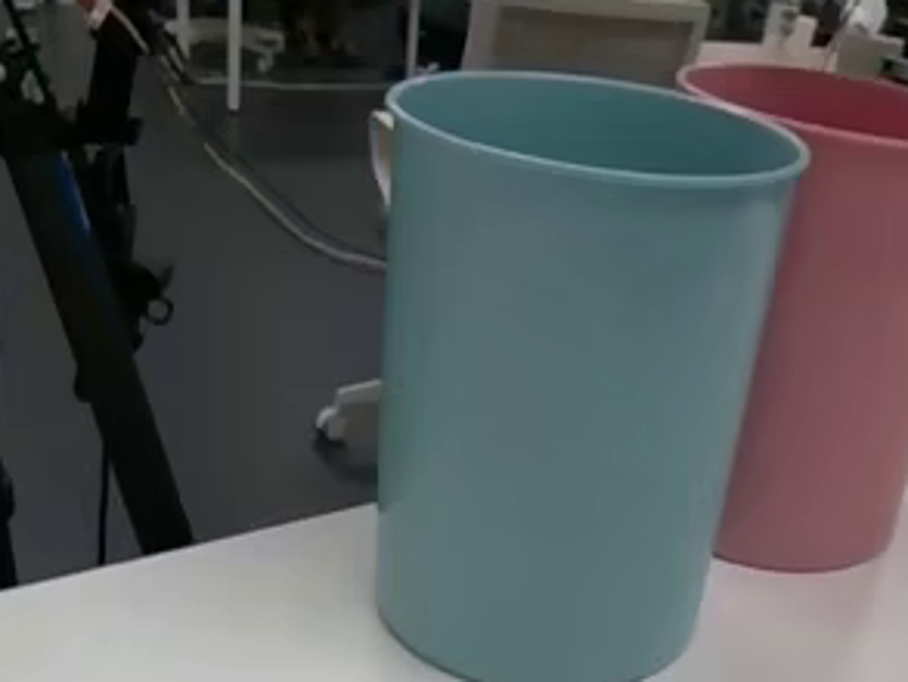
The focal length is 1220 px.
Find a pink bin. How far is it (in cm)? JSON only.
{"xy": [887, 227], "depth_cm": 49.4}
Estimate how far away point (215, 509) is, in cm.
210.7
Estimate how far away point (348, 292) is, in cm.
313.0
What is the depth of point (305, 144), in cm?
419.0
